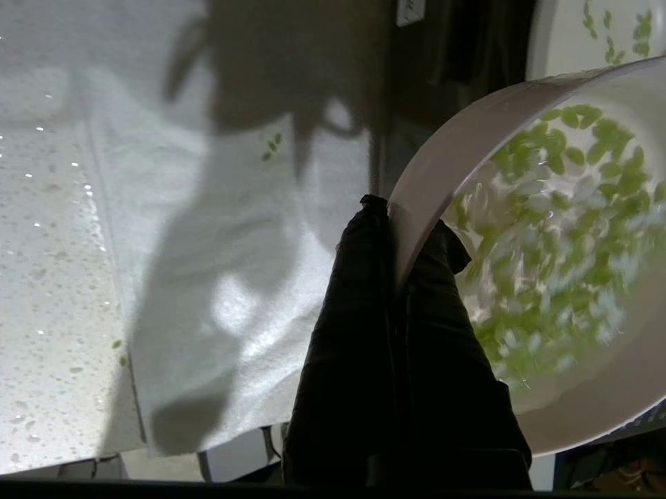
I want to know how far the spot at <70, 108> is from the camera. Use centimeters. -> 28.1 cm
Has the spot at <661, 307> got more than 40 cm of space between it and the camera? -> no
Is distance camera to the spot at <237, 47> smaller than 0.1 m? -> no
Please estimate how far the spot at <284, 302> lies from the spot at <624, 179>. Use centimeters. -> 27.1 cm
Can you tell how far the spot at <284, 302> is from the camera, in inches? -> 14.9 in
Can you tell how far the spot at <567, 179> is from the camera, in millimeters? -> 157 mm
